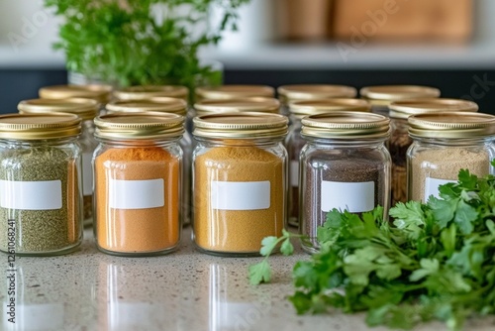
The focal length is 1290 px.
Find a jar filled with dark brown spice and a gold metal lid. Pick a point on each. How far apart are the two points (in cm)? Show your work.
Jar filled with dark brown spice: at (342, 167), depth: about 88.4 cm
Gold metal lid: at (241, 125), depth: about 88.7 cm
Difference across the image: about 7.5 cm
Depth difference = 88.7 - 88.4 = 0.3 cm
Total distance = sqrt(difference across the image^2 + depth difference^2) = sqrt(7.5^2 + 0.3^2) = 7.5 cm
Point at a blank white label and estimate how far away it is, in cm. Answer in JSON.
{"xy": [241, 195], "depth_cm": 88.6}
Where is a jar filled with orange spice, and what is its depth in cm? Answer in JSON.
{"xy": [239, 181], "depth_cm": 88.3}
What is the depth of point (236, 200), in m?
0.89
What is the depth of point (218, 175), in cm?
88.9
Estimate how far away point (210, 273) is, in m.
0.87
